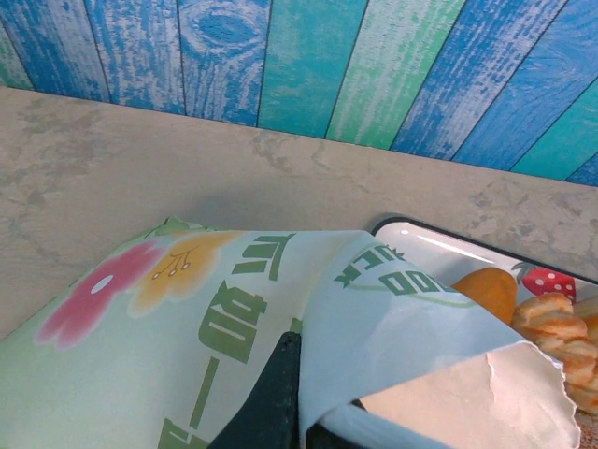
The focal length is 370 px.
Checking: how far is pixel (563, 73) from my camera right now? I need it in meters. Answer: 0.414 meters.
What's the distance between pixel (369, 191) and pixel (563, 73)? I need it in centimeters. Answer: 25.7 centimeters.
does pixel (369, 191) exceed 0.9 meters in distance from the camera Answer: No.
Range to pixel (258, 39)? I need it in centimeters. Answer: 39.9 centimeters.
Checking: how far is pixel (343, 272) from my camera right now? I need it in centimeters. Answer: 10.1 centimeters.
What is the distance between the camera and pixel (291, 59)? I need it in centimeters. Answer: 41.7 centimeters.
